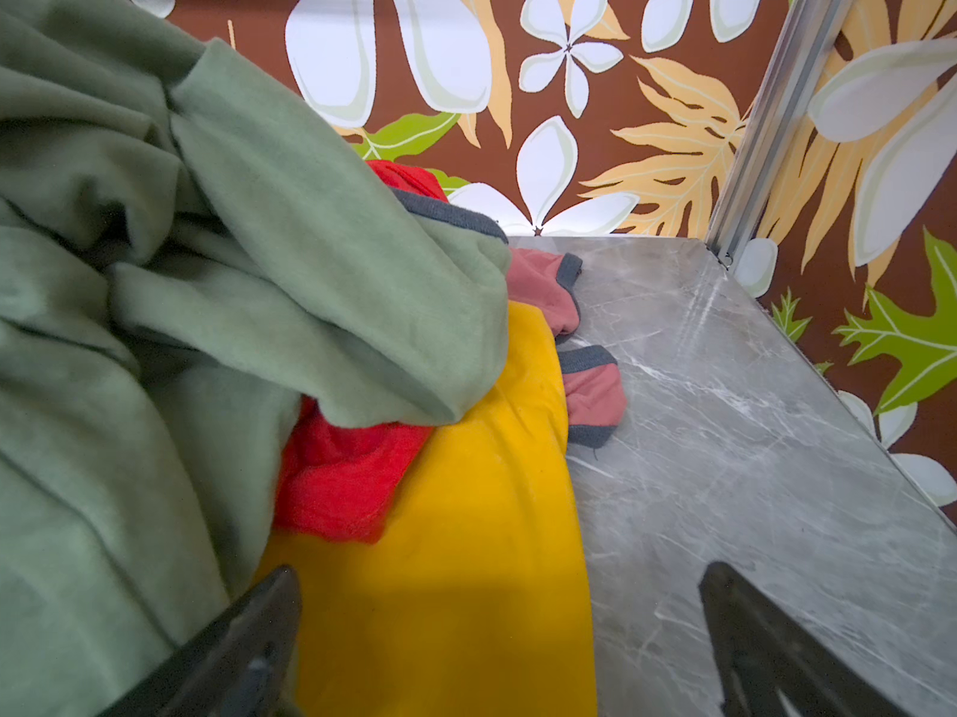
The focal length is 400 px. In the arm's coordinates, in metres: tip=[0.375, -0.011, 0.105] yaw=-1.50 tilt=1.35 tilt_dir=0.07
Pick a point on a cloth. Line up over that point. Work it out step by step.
Cloth: pixel (445, 623)
Going straight down, the gripper lands at: (488, 689)
Error right in the picture ≈ -0.017 m
Error up in the picture ≈ 0.018 m
Picture right, in the arm's axes = (cos(yaw), sin(yaw)) = (cos(-1.50), sin(-1.50)) = (0.071, -0.997)
Picture up, in the arm's axes = (-sin(yaw), cos(yaw)) = (0.997, 0.071)
Move = error right · picture right + error up · picture up = -0.017 · (0.071, -0.997) + 0.018 · (0.997, 0.071) = (0.017, 0.018) m
New position = tip + move = (0.375, -0.011) + (0.017, 0.018) = (0.392, 0.007) m
Distance to move = √(0.017² + 0.018²) = 0.025 m
Lined up before the move (within 0.02 m)? 0.025 ≥ 0.02, so no
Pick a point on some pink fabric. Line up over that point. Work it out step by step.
Pink fabric: pixel (596, 399)
Going straight down, the gripper lands at: (488, 689)
Error right in the picture ≈ 0.062 m
Error up in the picture ≈ 0.131 m
Picture right, in the arm's axes = (cos(yaw), sin(yaw)) = (cos(-1.50), sin(-1.50)) = (0.071, -0.997)
Picture up, in the arm's axes = (-sin(yaw), cos(yaw)) = (0.997, 0.071)
Move = error right · picture right + error up · picture up = 0.062 · (0.071, -0.997) + 0.131 · (0.997, 0.071) = (0.135, -0.053) m
New position = tip + move = (0.375, -0.011) + (0.135, -0.053) = (0.510, -0.064) m
Distance to move = √(0.135² + (-0.053)²) = 0.145 m
Lined up before the move (within 0.02 m)? 0.145 ≥ 0.02, so no
